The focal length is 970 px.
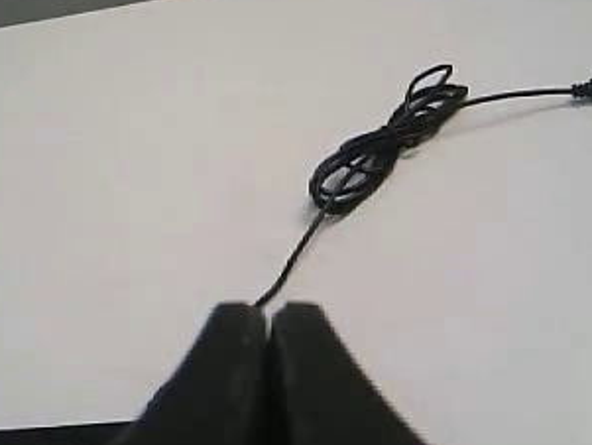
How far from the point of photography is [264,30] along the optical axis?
23.44 inches

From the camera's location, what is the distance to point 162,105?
0.55m

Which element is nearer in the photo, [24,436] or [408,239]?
[24,436]

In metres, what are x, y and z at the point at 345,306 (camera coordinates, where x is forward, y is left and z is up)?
(0.384, -0.019, -0.033)

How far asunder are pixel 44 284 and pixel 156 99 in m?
0.16

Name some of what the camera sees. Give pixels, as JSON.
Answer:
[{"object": "cable", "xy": [384, 140]}]

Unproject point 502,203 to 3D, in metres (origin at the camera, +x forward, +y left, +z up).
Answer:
(0.412, -0.086, 0.008)

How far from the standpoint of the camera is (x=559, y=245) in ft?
1.26

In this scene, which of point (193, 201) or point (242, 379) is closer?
point (242, 379)

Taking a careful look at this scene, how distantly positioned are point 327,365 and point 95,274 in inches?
13.69

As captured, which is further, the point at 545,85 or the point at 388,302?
the point at 545,85

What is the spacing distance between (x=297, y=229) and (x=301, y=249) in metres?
0.02

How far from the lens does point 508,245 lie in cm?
39.1

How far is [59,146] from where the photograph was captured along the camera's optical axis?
20.96 inches

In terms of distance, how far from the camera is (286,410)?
9.4 cm

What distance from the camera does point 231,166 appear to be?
48.1cm

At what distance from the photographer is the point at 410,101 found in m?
0.48
